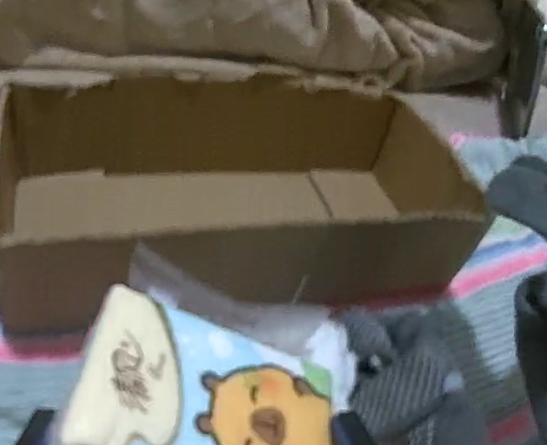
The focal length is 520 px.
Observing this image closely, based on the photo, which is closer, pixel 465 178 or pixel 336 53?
pixel 465 178

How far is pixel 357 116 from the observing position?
341mm

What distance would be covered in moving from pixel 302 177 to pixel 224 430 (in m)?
0.264

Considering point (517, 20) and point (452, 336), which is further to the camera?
point (517, 20)

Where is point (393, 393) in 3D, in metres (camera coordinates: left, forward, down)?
(-0.050, 0.196, 0.067)

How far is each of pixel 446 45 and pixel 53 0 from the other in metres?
0.449

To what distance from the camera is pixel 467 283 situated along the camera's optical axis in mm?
316

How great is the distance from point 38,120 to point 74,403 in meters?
0.218

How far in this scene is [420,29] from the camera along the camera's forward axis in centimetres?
56.8

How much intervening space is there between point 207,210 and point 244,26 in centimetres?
25.9

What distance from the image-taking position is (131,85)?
0.275 m

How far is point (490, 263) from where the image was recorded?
332 mm

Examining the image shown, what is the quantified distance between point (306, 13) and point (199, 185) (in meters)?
0.276

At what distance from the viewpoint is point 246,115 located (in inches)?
12.32

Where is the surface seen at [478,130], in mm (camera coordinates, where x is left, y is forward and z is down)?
(-258, 600, -119)

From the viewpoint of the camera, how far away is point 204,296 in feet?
0.587

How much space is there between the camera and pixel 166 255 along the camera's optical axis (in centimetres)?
20.0

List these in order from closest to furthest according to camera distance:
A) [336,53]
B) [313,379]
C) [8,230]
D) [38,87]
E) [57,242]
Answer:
[313,379] < [57,242] < [8,230] < [38,87] < [336,53]

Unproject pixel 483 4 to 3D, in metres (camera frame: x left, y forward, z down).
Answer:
(-0.300, 0.630, -0.308)

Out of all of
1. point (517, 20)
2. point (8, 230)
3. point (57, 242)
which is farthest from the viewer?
point (517, 20)

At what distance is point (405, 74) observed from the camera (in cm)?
59.6

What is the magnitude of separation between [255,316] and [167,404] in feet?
0.285

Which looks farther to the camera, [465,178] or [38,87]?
[465,178]
